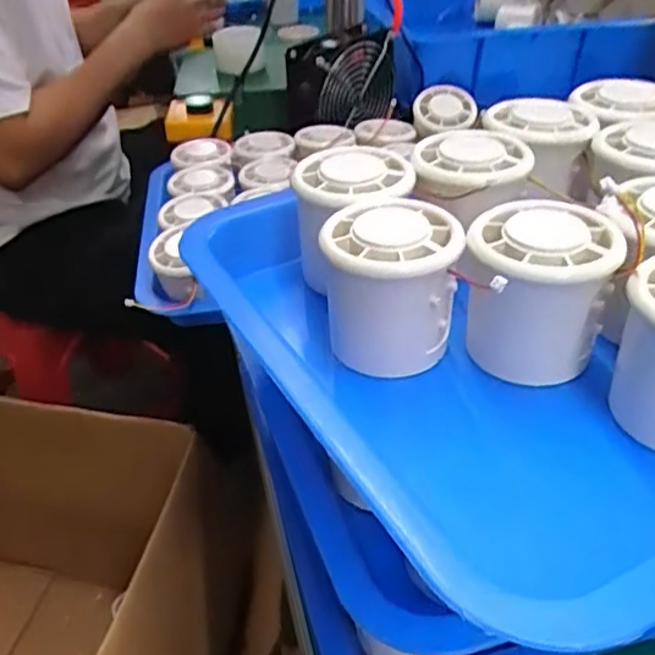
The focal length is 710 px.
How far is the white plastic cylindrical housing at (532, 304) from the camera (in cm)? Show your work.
Edge pixels: (542, 199), (542, 387)
Real span ~ 7.7 cm
Span in pixels = 387 - 199 = 188 px
Depth = focal length * real span / span in pixels = 710 * 7.7 / 188 = 29.1 cm
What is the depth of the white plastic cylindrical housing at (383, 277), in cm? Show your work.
Edge pixels: (392, 198), (392, 379)
Real span ~ 7.8 cm
Span in pixels = 379 - 198 = 181 px
Depth = focal length * real span / span in pixels = 710 * 7.8 / 181 = 30.6 cm
